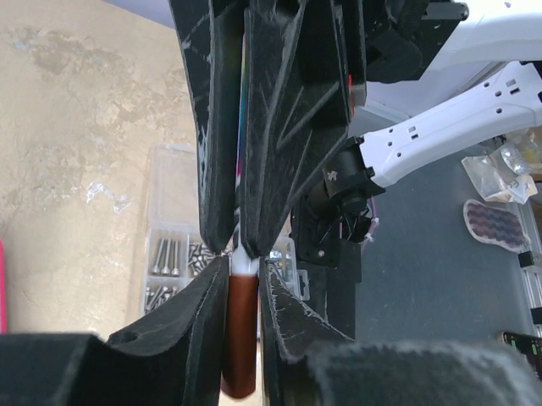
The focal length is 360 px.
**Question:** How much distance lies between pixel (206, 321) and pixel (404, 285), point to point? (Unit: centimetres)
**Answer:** 58 centimetres

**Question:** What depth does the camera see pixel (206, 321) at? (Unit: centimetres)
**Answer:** 9 centimetres

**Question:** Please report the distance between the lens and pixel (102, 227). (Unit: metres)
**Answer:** 0.46 metres

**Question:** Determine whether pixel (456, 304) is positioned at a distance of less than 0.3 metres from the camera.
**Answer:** no

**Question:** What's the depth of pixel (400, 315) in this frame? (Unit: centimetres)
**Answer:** 58 centimetres

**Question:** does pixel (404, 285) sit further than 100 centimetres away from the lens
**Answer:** no

